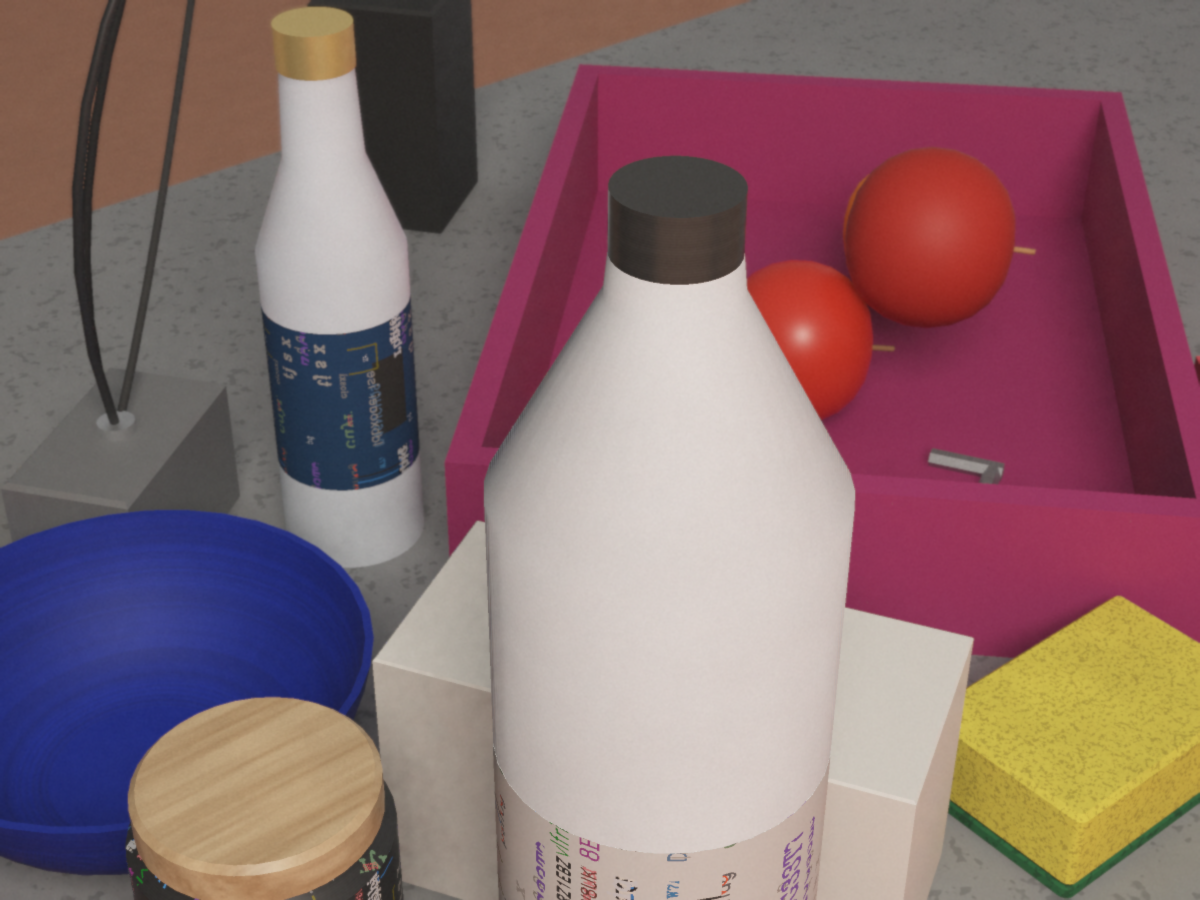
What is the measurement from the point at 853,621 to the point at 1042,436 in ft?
0.983

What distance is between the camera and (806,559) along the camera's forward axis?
42.0cm

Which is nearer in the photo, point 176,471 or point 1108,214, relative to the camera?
point 176,471

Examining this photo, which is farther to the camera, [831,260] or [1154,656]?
[831,260]

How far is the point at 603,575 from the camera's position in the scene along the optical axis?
0.412 meters

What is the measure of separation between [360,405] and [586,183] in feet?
1.040

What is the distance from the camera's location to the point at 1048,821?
0.636 metres

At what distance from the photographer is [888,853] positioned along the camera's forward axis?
560 mm

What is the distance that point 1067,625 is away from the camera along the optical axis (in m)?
0.709

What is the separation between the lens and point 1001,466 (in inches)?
33.28

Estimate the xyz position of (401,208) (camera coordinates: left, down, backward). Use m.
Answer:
(0.110, -0.134, -1.046)

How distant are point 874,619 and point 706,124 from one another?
0.505 m

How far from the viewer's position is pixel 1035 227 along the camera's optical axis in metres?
1.054

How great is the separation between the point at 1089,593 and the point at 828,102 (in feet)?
1.327

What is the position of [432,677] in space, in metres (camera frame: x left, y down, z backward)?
(0.053, 0.072, -0.591)

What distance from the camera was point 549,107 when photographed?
1.194 meters

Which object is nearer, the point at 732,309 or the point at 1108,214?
the point at 732,309
